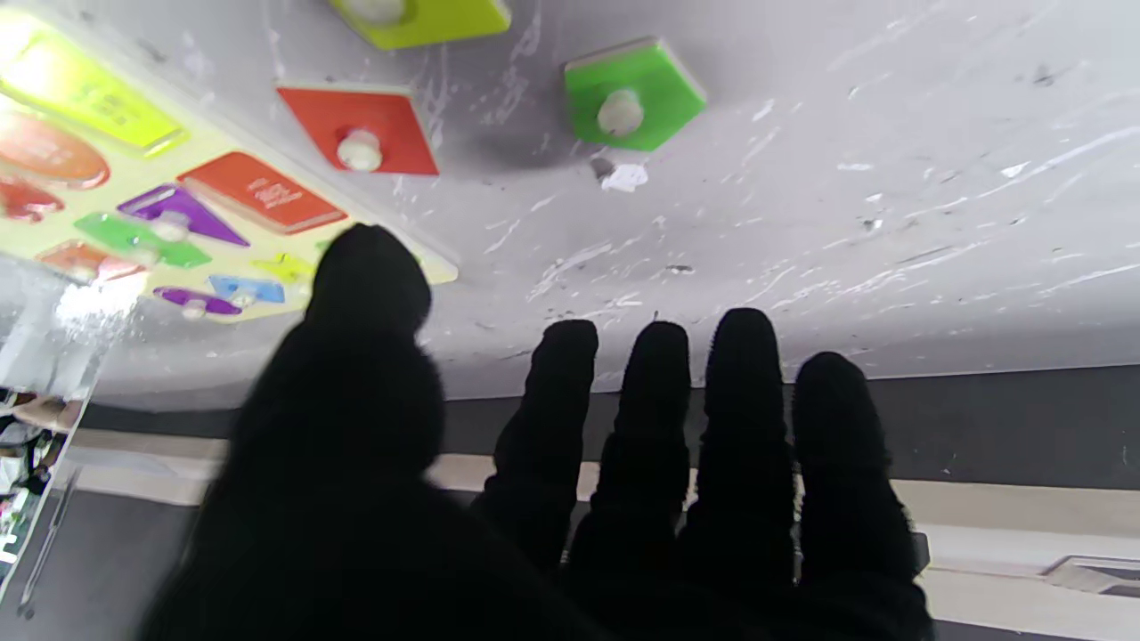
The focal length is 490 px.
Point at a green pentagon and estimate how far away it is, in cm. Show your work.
Location: (632, 97)
Edge pixels: (572, 118), (693, 80)
Apparent size = √((693 - 572)² + (118 - 80)²) = 127 px
Physical size ≈ 3.9 cm
Distance from the camera = focal length × physical size / apparent size = 490 × 3.9 / 127 = 15.0 cm
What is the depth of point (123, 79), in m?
0.150
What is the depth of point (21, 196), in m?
0.212
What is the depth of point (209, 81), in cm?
15.3
